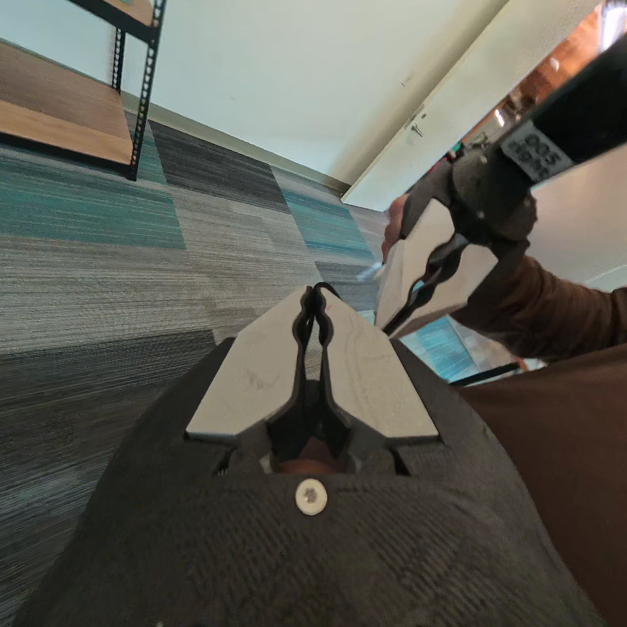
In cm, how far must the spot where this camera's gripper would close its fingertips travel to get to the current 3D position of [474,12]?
296.7

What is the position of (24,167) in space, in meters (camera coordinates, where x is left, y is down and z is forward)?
(1.183, -0.598, 1.075)

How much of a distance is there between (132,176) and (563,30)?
10.956 ft

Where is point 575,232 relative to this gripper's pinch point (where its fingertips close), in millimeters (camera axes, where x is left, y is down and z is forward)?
(-2268, -684, 2124)

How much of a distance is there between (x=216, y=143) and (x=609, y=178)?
3139 millimetres

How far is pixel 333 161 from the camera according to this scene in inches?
100.94

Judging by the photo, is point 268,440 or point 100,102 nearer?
point 268,440

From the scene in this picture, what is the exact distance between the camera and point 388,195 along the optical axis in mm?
3138

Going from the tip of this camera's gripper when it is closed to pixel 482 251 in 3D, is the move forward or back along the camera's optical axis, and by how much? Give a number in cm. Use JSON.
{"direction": "forward", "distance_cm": 2.9}

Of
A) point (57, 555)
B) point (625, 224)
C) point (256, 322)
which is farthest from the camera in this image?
point (625, 224)

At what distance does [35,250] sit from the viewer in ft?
3.145

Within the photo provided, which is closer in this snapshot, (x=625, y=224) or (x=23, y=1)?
(x=23, y=1)

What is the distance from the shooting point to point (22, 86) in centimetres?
114.6

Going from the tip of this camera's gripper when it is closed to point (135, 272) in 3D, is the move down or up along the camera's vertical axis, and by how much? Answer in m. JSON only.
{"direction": "up", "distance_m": 0.163}

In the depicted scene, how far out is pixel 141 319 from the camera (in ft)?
3.485

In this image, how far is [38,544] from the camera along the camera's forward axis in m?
0.658

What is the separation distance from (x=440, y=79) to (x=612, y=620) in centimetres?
313.1

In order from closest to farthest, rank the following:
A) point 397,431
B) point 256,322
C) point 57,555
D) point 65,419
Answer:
point 397,431
point 256,322
point 57,555
point 65,419

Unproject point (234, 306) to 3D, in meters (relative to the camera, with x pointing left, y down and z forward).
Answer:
(0.407, -0.035, 1.364)

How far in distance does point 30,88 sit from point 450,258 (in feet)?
6.315

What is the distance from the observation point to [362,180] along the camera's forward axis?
263.7 centimetres

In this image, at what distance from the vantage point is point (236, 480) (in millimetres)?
52

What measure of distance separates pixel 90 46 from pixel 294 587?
2175mm

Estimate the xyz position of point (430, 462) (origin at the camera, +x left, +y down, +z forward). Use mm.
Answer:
(-26, 33, 59)

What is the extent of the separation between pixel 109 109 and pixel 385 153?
206.7 cm

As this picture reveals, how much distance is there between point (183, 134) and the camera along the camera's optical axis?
179.6 centimetres

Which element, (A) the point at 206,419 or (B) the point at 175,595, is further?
(A) the point at 206,419
